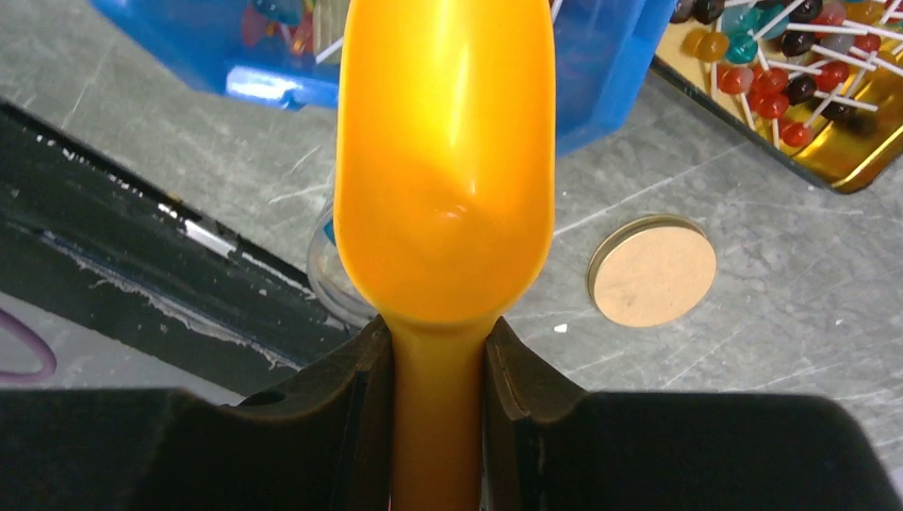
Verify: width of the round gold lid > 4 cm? Yep
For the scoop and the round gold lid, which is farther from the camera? The round gold lid
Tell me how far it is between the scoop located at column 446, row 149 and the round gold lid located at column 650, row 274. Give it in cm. About 22.2 cm
